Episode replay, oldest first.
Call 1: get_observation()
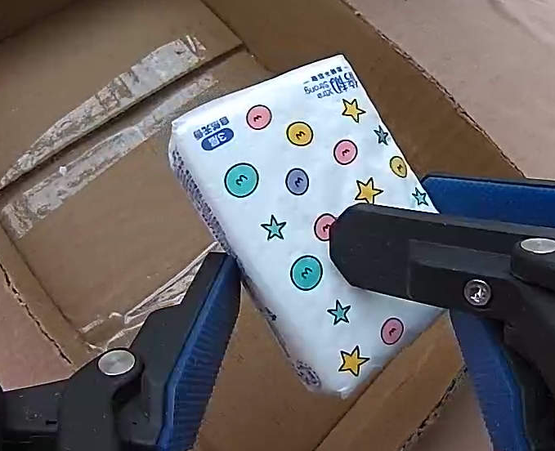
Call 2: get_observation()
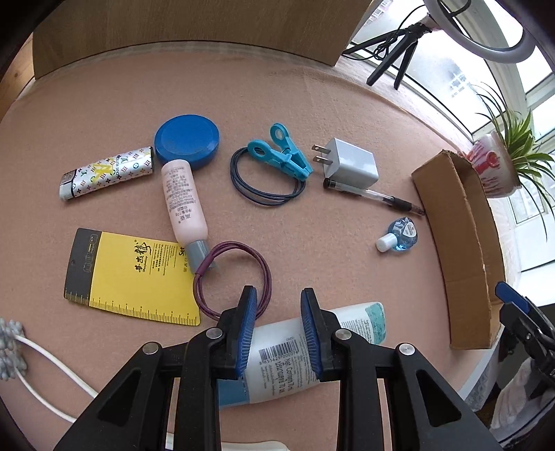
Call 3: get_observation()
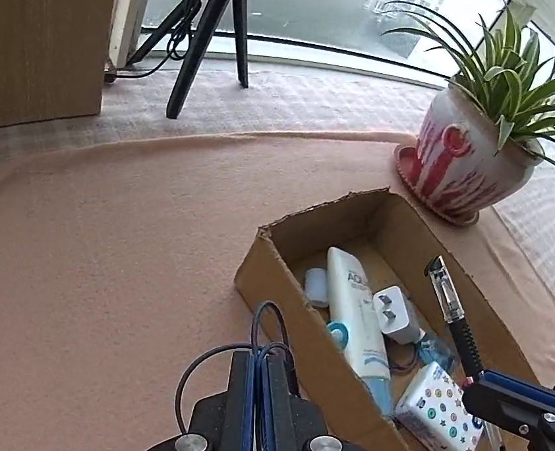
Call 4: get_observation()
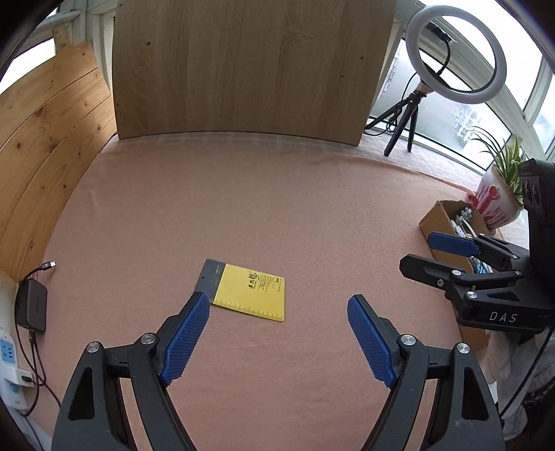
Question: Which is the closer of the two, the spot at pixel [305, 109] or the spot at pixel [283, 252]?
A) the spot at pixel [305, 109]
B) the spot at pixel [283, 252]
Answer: B

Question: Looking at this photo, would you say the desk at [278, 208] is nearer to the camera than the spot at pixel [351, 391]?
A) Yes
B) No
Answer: B

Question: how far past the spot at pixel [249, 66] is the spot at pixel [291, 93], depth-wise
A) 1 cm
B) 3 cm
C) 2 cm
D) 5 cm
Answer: D

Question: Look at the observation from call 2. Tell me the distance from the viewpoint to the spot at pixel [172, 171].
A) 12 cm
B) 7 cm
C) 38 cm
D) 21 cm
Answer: A

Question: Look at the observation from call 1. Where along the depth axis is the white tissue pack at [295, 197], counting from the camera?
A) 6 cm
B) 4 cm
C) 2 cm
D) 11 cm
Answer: D

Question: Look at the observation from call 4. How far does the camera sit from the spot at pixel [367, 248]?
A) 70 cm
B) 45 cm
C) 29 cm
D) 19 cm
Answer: C

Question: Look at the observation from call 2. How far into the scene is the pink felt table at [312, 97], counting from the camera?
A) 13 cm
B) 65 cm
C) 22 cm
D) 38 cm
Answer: C

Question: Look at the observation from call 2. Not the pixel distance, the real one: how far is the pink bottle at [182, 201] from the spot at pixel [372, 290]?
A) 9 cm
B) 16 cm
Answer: B

